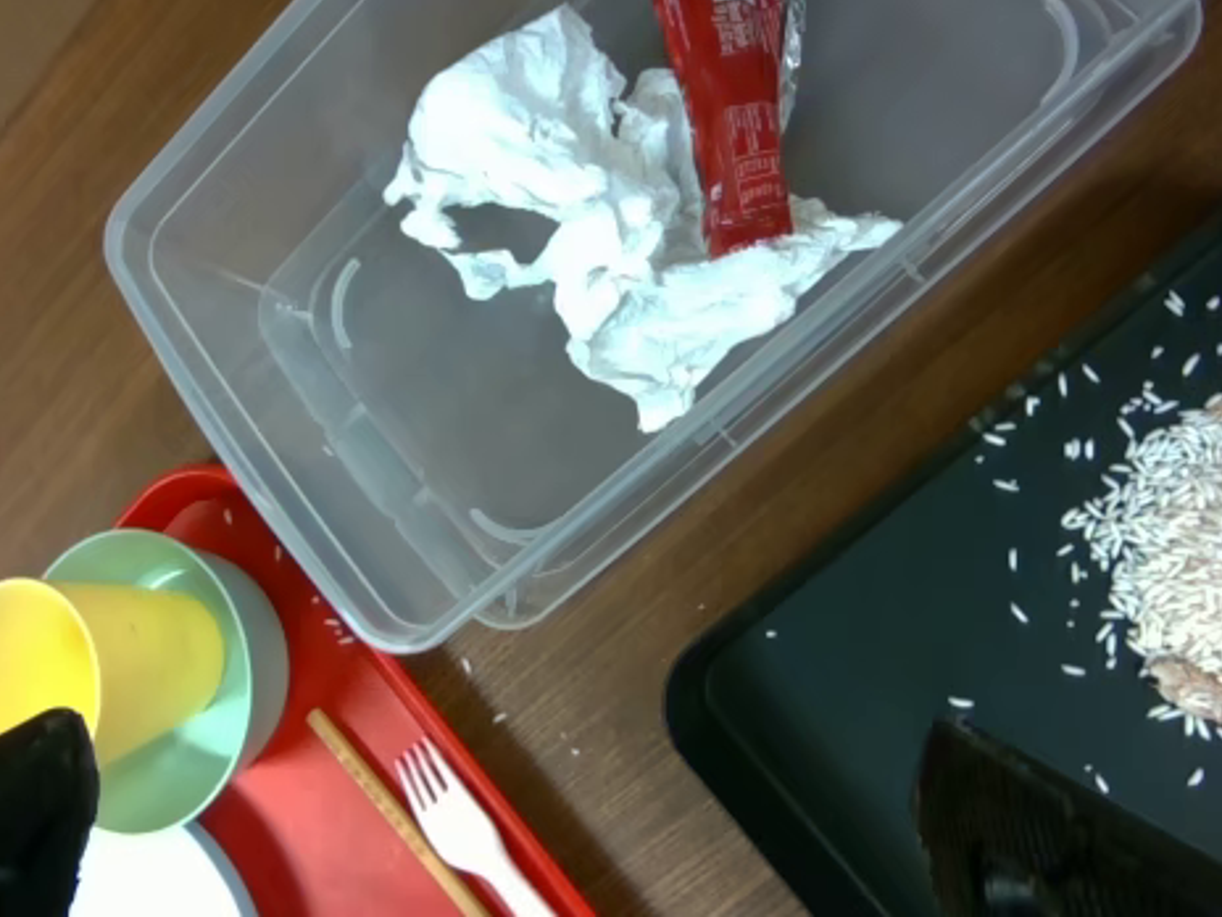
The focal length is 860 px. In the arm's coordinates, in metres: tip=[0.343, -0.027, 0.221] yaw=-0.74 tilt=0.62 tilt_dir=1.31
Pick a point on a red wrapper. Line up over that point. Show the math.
Red wrapper: at (717, 6)
Going straight down, the gripper lands at: (703, 604)
Offset right in the image ~ 0.014 m
Offset up in the image ~ 0.209 m
Image right, in the arm's axes = (cos(yaw), sin(yaw)) = (cos(-0.74), sin(-0.74)) = (0.738, -0.674)
Image up, in the arm's axes = (-sin(yaw), cos(yaw)) = (0.674, 0.738)
Move = offset right * image right + offset up * image up = 0.014 * (0.738, -0.674) + 0.209 * (0.674, 0.738) = (0.151, 0.145) m
Goal = tip + move = (0.343, -0.027) + (0.151, 0.145) = (0.494, 0.118) m
Distance to move = sqrt(0.151**2 + 0.145**2) = 0.209 m
Lined up to begin with (within 0.02 m)? 0.209 >= 0.02, so no
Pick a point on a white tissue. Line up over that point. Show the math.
White tissue: at (514, 143)
Going straight down, the gripper lands at: (703, 604)
Offset right in the image ~ -0.052 m
Offset up in the image ~ 0.155 m
Image right, in the arm's axes = (cos(yaw), sin(yaw)) = (cos(-0.74), sin(-0.74)) = (0.738, -0.674)
Image up, in the arm's axes = (-sin(yaw), cos(yaw)) = (0.674, 0.738)
Move = offset right * image right + offset up * image up = -0.052 * (0.738, -0.674) + 0.155 * (0.674, 0.738) = (0.066, 0.149) m
Goal = tip + move = (0.343, -0.027) + (0.066, 0.149) = (0.409, 0.122) m
Distance to move = sqrt(0.066**2 + 0.149**2) = 0.163 m
Lined up to begin with (within 0.02 m)? 0.163 >= 0.02, so no
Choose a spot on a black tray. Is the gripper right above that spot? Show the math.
Black tray: at (812, 689)
Going straight down, the gripper lands at: (703, 604)
Offset right in the image ~ 0.038 m
Offset up in the image ~ -0.028 m
Image right, in the arm's axes = (cos(yaw), sin(yaw)) = (cos(-0.74), sin(-0.74)) = (0.738, -0.674)
Image up, in the arm's axes = (-sin(yaw), cos(yaw)) = (0.674, 0.738)
Move = offset right * image right + offset up * image up = 0.038 * (0.738, -0.674) + (-0.028) * (0.674, 0.738) = (0.009, -0.046) m
Goal = tip + move = (0.343, -0.027) + (0.009, -0.046) = (0.352, -0.073) m
Distance to move = sqrt(0.009**2 + (-0.046)**2) = 0.047 m
Lined up (within 0.02 m)? 0.047 >= 0.02, so no
